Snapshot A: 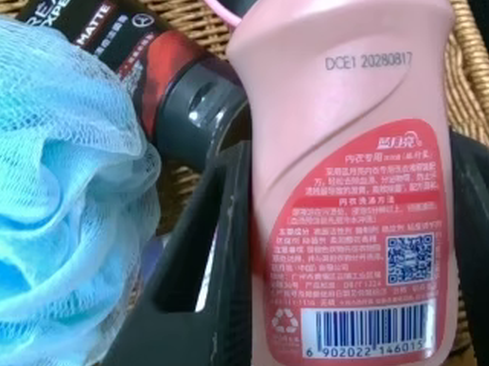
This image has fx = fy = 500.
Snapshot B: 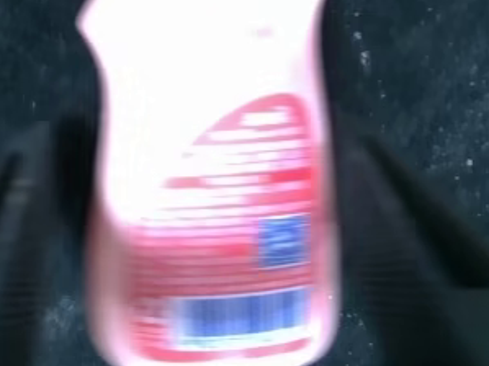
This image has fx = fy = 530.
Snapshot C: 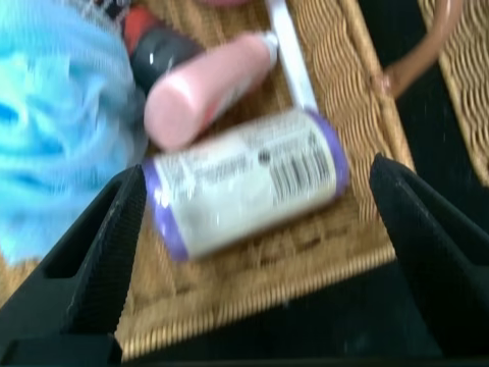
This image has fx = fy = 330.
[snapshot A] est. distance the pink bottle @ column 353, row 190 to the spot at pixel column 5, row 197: 9 cm
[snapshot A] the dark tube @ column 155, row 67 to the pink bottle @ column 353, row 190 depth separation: 11 cm
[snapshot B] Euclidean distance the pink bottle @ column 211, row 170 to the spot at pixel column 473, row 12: 9 cm
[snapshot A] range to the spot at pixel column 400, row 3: 9 cm
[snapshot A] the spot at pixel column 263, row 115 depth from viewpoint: 10 cm
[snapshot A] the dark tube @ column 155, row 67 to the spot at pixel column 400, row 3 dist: 13 cm
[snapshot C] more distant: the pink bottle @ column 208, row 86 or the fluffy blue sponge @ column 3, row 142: the pink bottle
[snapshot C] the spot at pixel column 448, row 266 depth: 8 cm
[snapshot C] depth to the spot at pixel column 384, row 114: 21 cm
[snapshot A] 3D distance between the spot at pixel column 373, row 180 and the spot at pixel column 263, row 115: 3 cm
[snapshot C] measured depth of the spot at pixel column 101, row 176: 15 cm
